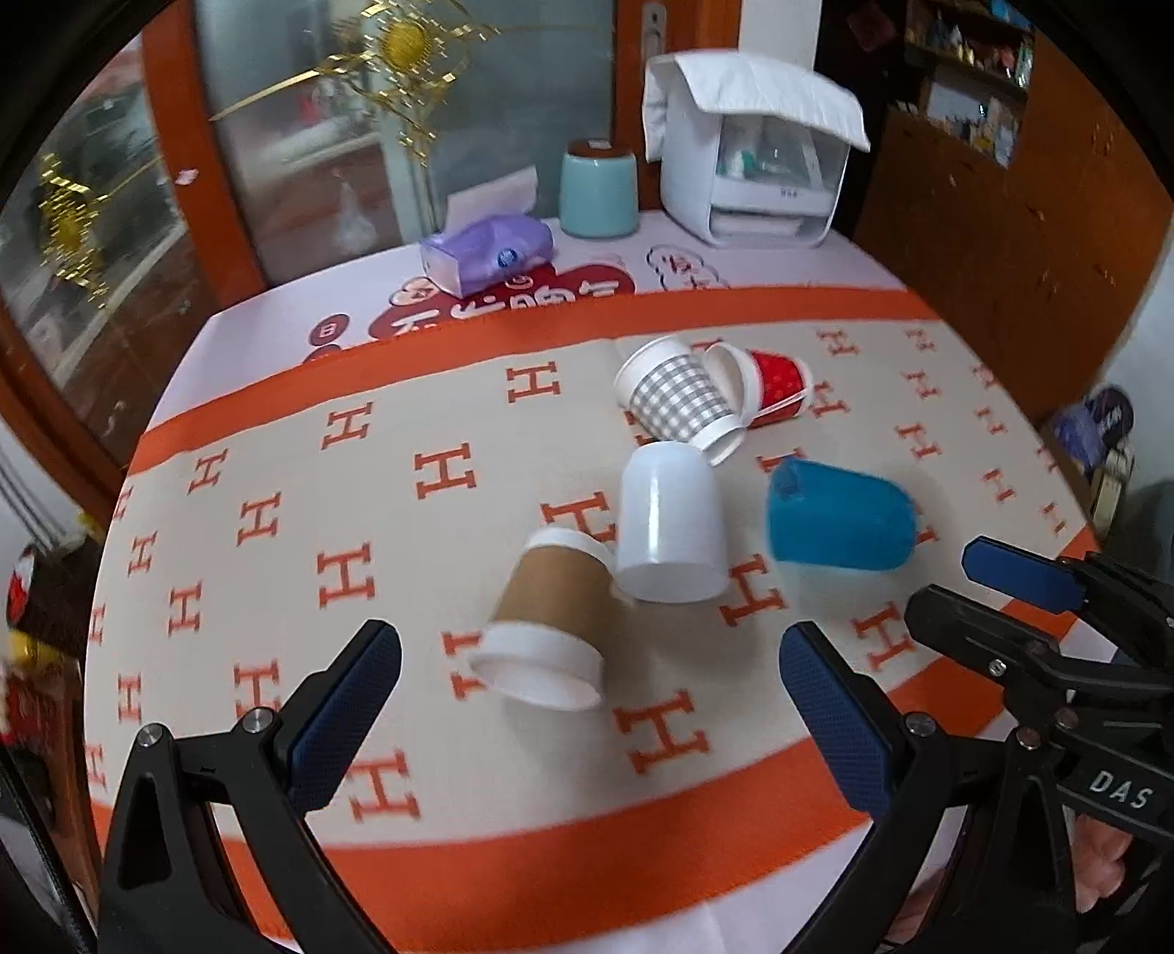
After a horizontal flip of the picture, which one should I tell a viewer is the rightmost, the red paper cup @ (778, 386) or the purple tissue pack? the purple tissue pack
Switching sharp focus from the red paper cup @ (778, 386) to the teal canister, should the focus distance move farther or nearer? farther
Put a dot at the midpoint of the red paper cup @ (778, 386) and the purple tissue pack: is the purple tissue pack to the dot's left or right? left
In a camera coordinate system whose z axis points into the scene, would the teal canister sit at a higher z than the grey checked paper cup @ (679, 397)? yes
